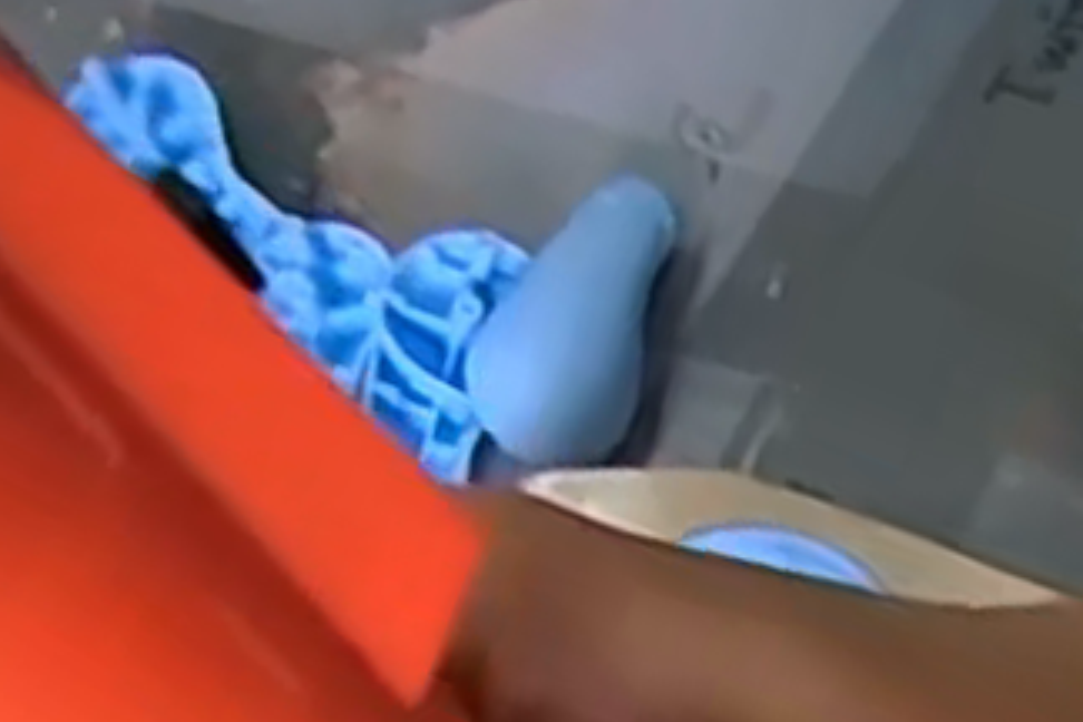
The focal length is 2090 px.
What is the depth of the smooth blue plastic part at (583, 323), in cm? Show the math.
Endpoints: (616, 178), (548, 470)
Real size ≈ 6.1 cm
Apparent size = √((616 − 548)² + (470 − 178)²) = 300 px
Depth = focal length × real size / apparent size = 2090 × 6.1 / 300 = 42.5 cm
